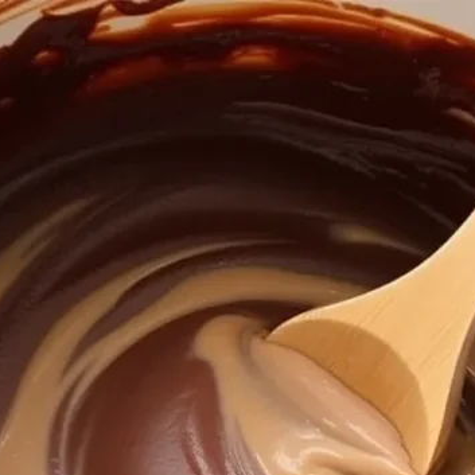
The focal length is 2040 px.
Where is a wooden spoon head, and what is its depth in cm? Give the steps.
Position in the image: (392, 359)
Edge pixels: (324, 306), (455, 416)
Apparent size = sqrt((455 - 324)^2 + (416 - 306)^2) = 171 px
True size ≈ 3.7 cm
Distance = focal length * true size / apparent size = 2040 * 3.7 / 171 = 44.1 cm
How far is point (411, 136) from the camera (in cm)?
46.8
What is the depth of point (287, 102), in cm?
46.8
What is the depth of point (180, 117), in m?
0.474
